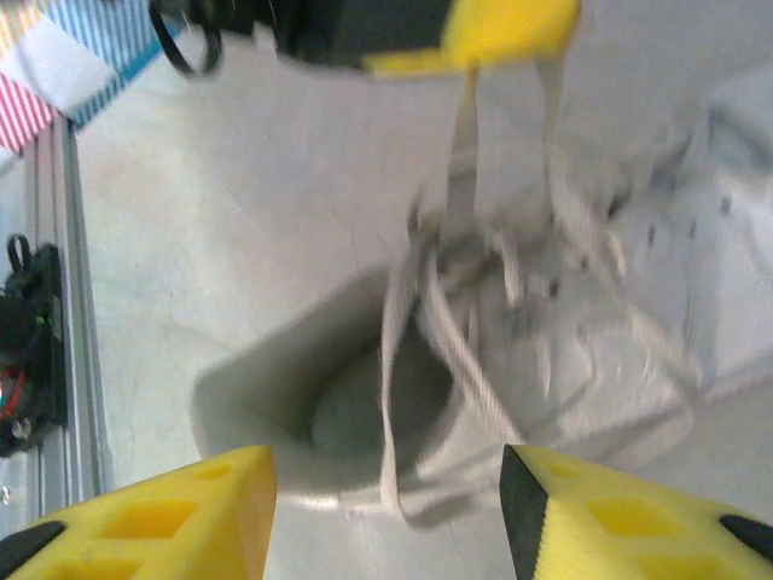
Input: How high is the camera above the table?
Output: 227 millimetres
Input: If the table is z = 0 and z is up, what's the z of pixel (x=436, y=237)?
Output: 110 millimetres
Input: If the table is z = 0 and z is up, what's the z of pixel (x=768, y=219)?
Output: 63 millimetres
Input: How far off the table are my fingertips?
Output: 138 millimetres
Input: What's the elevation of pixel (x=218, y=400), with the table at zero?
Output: 113 millimetres
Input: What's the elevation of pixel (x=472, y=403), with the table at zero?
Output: 93 millimetres
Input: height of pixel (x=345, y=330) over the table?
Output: 85 millimetres
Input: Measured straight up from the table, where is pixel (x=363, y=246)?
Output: 0 millimetres
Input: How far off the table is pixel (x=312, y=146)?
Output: 0 millimetres
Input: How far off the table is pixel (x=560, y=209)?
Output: 95 millimetres
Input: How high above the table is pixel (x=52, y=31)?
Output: 58 millimetres
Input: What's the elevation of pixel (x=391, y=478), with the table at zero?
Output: 89 millimetres
